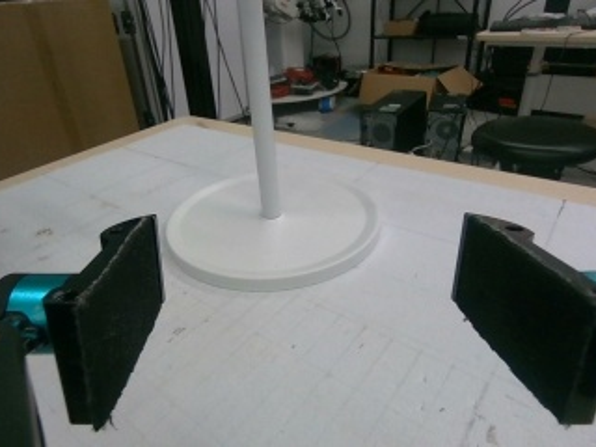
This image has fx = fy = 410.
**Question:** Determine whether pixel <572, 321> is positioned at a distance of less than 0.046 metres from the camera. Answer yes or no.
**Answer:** no

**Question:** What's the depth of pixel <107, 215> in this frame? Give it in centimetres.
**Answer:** 44.3 centimetres

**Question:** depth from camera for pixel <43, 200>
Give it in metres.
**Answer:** 0.484 metres

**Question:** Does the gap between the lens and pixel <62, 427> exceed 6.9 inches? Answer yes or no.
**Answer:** yes

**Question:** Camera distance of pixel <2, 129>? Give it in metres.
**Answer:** 1.568 metres

